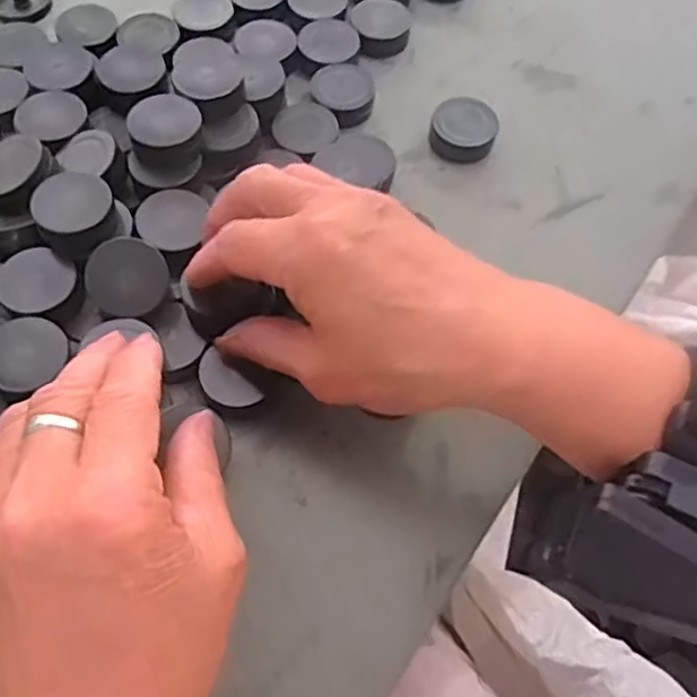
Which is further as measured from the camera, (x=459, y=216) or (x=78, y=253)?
(x=459, y=216)

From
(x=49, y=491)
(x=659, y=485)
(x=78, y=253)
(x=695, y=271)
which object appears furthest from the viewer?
(x=695, y=271)

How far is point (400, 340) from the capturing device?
0.714 feet

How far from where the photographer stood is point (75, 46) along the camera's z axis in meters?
0.359

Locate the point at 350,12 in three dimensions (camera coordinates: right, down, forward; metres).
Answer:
(0.001, -0.184, 0.384)

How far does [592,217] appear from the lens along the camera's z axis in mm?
341

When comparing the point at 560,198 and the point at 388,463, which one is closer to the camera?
the point at 388,463

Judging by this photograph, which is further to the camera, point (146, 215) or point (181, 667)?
point (146, 215)

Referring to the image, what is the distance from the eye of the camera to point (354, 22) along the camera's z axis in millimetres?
382

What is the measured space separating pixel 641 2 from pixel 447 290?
0.297m

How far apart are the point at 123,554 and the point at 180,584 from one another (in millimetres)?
19

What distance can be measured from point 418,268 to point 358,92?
6.76 inches

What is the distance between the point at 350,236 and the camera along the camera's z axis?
223mm

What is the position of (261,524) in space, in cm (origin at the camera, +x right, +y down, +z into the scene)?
(-3.4, 6.9, 26.7)

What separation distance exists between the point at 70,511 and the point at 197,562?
3.9cm

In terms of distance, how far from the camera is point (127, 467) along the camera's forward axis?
179 mm

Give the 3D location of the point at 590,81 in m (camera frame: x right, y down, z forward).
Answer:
(0.131, -0.145, 0.387)

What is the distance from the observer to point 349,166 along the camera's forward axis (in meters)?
0.323

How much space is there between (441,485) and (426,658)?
0.087m

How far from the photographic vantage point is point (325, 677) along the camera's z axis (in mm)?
243

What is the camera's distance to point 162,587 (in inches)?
6.84

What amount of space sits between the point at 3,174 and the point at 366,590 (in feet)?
0.784

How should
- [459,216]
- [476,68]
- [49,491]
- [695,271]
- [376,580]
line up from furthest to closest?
[695,271], [476,68], [459,216], [376,580], [49,491]
